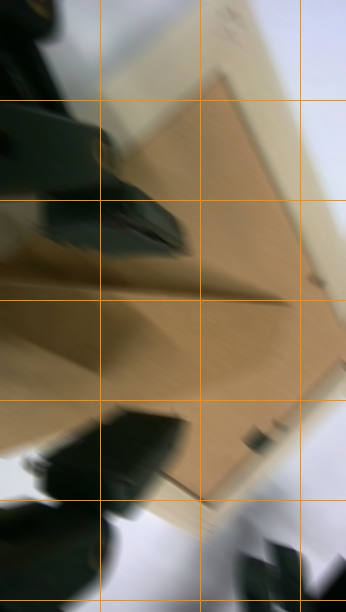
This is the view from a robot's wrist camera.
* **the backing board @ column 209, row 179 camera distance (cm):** 14.9
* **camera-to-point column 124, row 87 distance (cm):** 11.9
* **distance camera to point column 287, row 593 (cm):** 22.0
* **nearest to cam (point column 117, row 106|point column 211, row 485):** point column 117, row 106
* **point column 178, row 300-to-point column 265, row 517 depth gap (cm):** 15.2
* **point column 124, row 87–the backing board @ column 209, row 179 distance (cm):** 5.2
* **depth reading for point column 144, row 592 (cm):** 24.4
